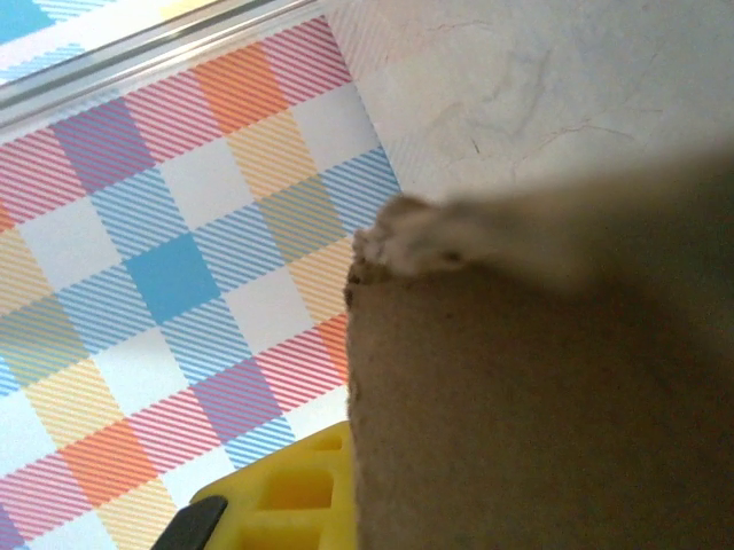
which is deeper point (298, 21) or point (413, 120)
point (298, 21)

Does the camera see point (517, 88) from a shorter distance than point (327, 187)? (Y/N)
Y.

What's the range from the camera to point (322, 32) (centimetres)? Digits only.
55.5

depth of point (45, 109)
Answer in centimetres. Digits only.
50.1

